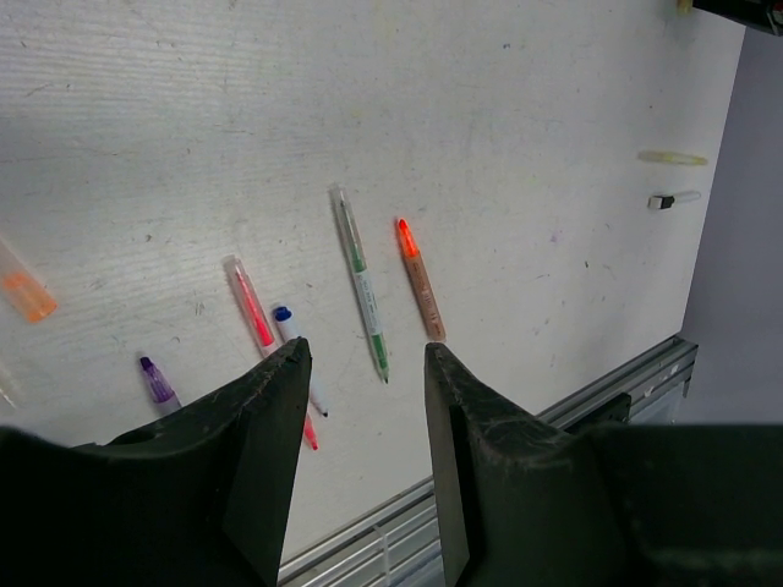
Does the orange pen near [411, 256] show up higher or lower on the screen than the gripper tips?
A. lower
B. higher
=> B
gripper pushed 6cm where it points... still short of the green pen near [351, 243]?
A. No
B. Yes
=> B
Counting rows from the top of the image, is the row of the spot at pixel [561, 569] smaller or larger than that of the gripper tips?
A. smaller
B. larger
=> B
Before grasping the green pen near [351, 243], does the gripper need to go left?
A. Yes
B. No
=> A
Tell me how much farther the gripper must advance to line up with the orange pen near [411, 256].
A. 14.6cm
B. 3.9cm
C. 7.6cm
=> A
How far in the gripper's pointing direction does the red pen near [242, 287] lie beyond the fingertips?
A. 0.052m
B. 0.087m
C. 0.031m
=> B
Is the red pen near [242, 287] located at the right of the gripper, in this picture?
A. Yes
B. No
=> B
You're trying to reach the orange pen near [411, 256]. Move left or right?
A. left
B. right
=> B
